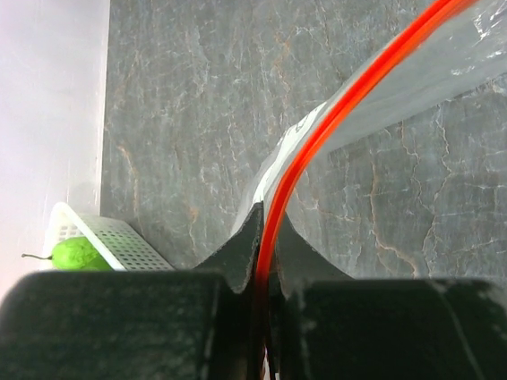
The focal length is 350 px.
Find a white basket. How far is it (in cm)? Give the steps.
Position in the image: (115, 239)
Edge pixels: (47, 228), (151, 248)
Size in pixels = sqrt((151 - 47)^2 + (248 - 228)^2) = 106 px
Physical size ≈ 16.5 cm
Depth = focal length * physical size / size in pixels = 350 * 16.5 / 106 = 54.5 cm
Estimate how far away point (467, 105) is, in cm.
28.9
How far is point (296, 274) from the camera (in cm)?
7.5
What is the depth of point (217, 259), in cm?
8.7
